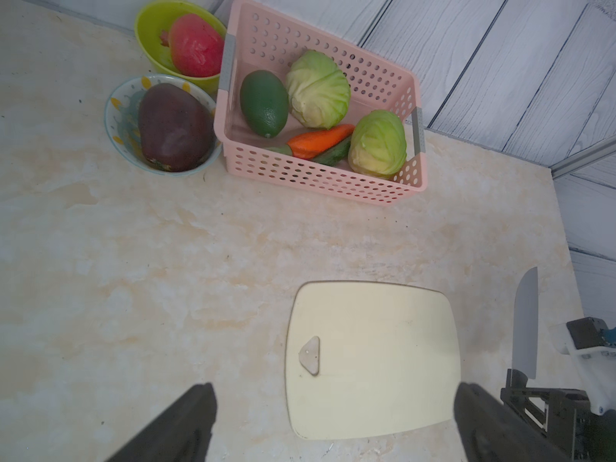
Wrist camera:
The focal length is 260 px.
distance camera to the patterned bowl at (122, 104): 0.290 m.
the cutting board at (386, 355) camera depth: 0.385 m.
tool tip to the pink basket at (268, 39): 0.440 m.
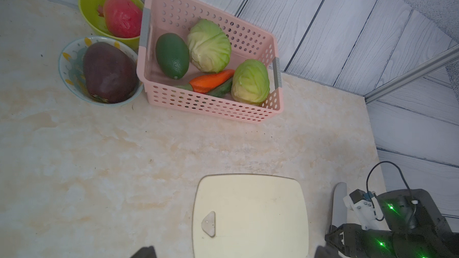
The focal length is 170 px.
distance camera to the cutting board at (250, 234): 0.372 m.
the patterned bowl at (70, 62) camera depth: 0.276 m.
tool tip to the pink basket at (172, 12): 0.446 m.
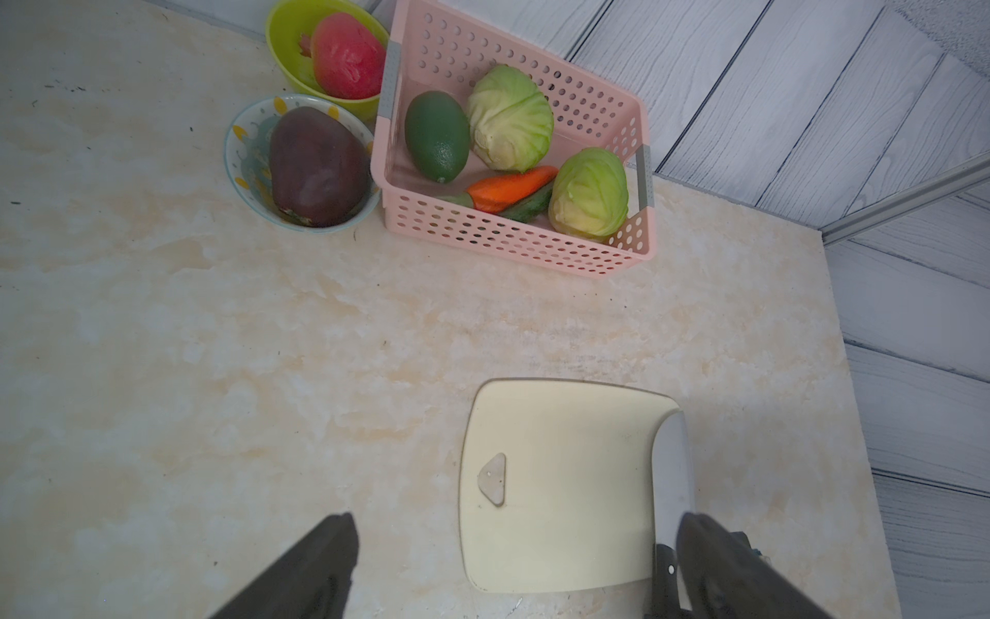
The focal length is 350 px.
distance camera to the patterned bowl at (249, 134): 0.287 m.
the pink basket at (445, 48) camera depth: 0.375 m.
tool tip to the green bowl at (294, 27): 0.446 m.
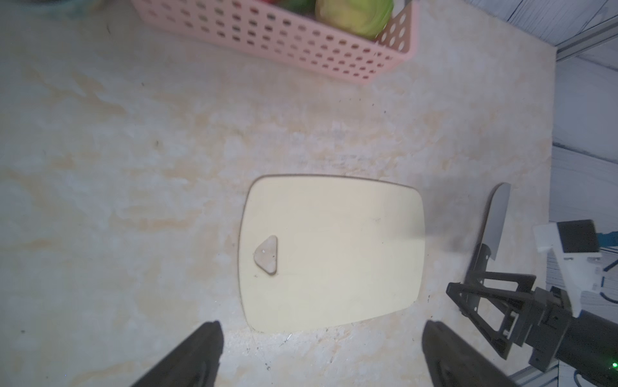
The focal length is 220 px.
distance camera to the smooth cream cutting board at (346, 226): 0.306 m.
